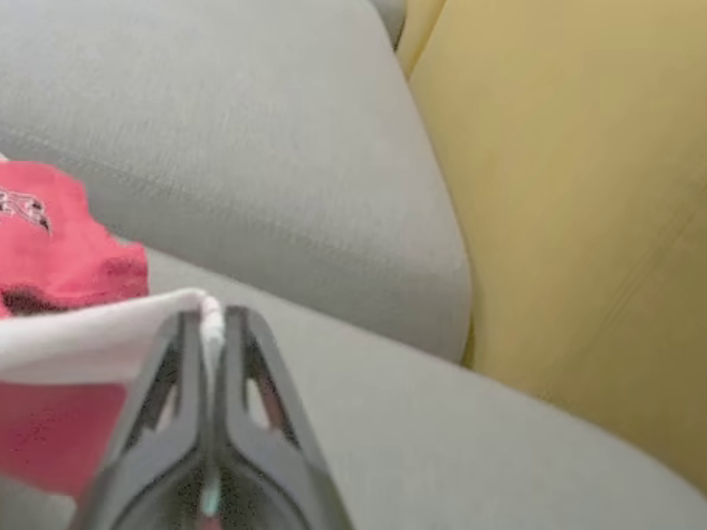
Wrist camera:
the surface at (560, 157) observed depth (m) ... 0.658
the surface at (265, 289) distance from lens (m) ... 0.563
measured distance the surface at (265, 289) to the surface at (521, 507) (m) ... 0.271
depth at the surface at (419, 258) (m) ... 0.618
